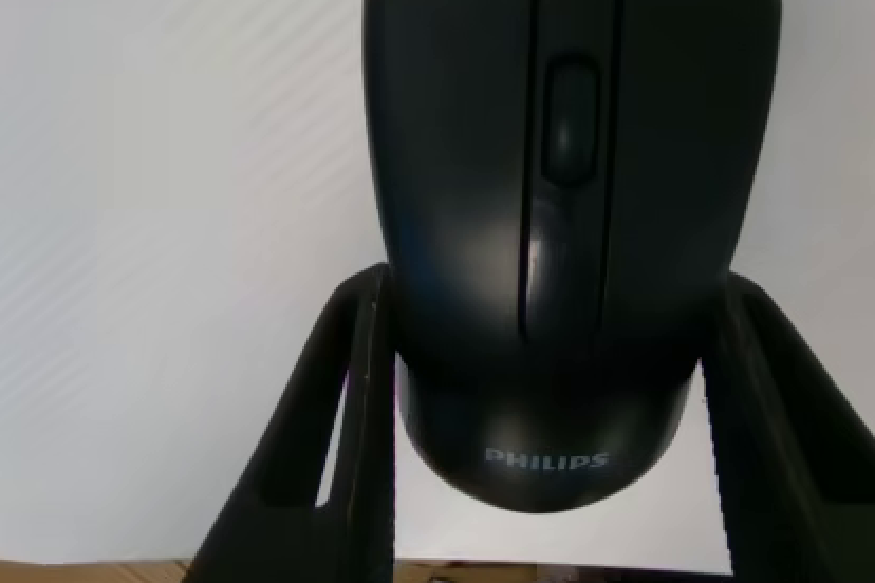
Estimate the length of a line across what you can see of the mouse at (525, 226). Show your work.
Actual span ≈ 5.6 cm
Endpoints: (381, 226), (740, 226)
Span in the image = 740 - 381 = 359 px
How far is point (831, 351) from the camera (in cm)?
22.4
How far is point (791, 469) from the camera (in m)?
0.085
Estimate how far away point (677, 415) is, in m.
0.123
